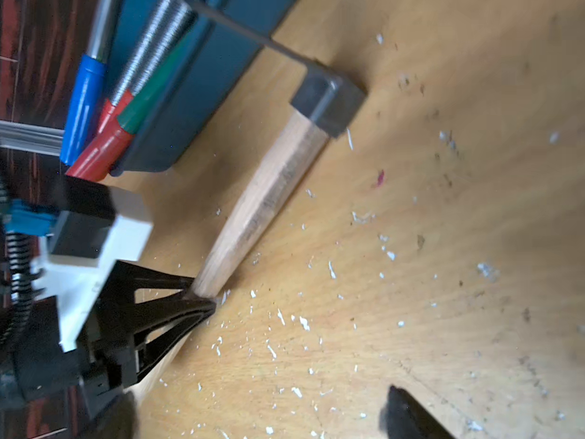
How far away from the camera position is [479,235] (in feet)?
0.536

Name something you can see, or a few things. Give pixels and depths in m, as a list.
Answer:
- teal storage box (235,47): 0.262 m

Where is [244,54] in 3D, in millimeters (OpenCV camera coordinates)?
(-43, -133, 274)

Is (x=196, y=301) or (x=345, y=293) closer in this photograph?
(x=345, y=293)

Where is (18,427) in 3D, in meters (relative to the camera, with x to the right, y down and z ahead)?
(-0.570, 0.405, 0.576)

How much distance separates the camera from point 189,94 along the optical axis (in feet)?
0.926

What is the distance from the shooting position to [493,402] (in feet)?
0.511

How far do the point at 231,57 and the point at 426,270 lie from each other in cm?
21.7

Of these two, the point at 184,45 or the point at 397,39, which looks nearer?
the point at 397,39

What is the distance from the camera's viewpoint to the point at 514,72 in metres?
0.159

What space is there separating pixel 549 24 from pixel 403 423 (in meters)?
0.162

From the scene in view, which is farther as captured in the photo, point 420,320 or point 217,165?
point 217,165

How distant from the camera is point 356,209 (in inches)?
8.21

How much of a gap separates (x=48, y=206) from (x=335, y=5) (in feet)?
0.717

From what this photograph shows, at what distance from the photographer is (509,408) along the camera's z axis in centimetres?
15.1

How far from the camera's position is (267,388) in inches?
10.08

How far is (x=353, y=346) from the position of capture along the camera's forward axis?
0.205 metres

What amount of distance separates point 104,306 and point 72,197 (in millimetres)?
77
